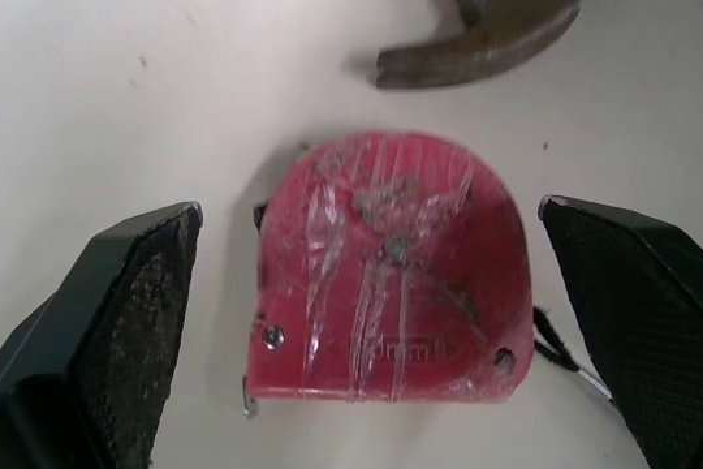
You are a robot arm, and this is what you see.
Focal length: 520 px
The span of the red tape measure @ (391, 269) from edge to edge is 5.1 cm.
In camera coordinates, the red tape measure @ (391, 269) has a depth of 9.6 cm.
